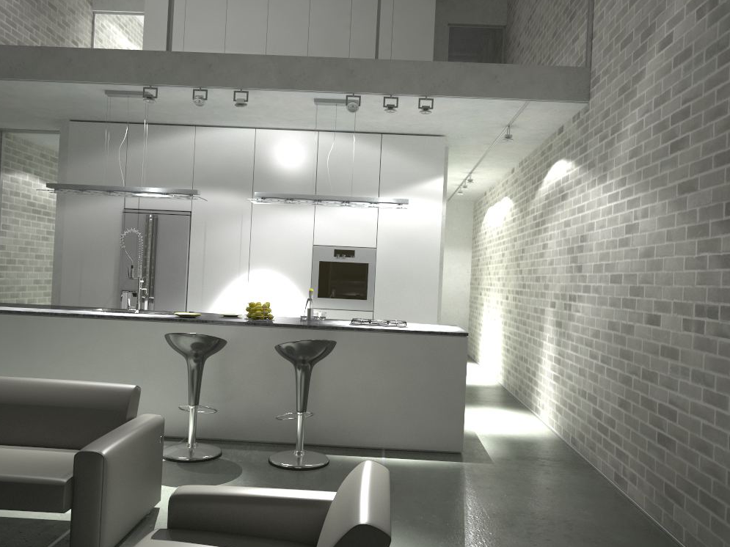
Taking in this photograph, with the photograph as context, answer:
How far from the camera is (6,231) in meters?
7.95

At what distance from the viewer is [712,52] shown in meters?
3.48

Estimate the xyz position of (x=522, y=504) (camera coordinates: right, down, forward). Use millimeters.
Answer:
(993, 1460, 4114)

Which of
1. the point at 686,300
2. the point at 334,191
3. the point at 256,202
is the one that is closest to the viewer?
the point at 686,300

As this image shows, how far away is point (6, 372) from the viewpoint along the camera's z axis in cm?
535

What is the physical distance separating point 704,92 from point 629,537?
2501 millimetres

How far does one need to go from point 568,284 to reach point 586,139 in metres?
1.31

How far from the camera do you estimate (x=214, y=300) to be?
7.21m

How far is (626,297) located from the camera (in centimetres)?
454

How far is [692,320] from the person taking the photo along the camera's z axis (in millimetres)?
3560

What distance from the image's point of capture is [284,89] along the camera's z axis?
570 cm

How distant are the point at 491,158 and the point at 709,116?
490 centimetres

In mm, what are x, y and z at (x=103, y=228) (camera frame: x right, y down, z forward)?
(-2912, -503, 7258)

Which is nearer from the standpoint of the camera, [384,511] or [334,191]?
[384,511]

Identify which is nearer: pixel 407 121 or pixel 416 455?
pixel 416 455

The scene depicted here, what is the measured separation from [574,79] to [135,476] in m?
4.65

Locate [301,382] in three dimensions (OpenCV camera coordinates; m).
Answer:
(-0.47, 0.80, 4.77)

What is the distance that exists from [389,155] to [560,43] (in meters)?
2.10

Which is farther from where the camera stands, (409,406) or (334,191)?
(334,191)

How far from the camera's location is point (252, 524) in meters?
2.44

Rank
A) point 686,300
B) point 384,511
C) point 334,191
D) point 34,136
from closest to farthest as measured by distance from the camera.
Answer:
point 384,511 → point 686,300 → point 334,191 → point 34,136

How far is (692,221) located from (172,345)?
11.6ft

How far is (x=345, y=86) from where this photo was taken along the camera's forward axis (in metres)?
5.69
